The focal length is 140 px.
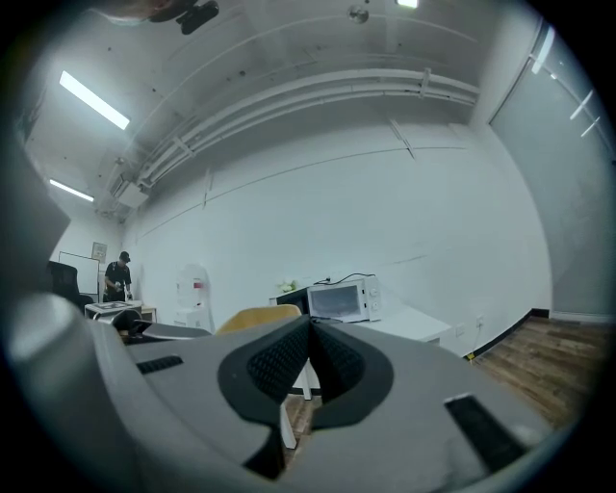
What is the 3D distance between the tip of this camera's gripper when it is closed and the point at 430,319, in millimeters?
853

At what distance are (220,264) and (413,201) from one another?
2159 millimetres

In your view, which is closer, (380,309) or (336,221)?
(380,309)

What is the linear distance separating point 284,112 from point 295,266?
181.4 centimetres

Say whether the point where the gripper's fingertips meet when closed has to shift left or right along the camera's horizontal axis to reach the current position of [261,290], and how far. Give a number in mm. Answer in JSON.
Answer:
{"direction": "left", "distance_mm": 460}

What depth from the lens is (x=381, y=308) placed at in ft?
2.542

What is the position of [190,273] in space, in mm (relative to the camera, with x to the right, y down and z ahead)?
(-1359, 339, 1378)

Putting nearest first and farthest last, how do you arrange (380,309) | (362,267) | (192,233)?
(380,309) → (362,267) → (192,233)

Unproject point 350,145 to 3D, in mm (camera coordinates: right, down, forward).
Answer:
(494, -1159, 1486)

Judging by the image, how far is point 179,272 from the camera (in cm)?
136.6

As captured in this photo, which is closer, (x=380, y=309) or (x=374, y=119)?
(x=380, y=309)

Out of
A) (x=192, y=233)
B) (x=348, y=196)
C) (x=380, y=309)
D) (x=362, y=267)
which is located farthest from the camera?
(x=192, y=233)

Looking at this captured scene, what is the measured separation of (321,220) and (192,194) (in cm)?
219.8

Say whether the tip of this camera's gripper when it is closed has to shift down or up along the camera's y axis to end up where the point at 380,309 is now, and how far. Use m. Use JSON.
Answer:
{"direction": "down", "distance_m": 0.336}

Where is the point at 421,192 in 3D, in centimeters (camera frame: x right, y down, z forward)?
(112.2, -52.3, 119.8)

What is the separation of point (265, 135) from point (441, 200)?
245.1 cm

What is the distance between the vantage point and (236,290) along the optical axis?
55.98 inches

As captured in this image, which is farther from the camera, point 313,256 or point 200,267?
point 200,267

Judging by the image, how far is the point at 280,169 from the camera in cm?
161.7

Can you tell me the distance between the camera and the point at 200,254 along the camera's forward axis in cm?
164.3

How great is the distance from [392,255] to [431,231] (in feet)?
1.548

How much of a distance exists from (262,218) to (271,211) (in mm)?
129

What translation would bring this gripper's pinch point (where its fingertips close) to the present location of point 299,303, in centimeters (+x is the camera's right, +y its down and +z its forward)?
(-4.5, 29.2, 70.1)

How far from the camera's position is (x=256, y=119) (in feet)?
4.708

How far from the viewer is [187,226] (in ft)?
6.012

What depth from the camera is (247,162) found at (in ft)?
5.895

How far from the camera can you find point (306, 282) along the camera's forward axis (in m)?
1.269
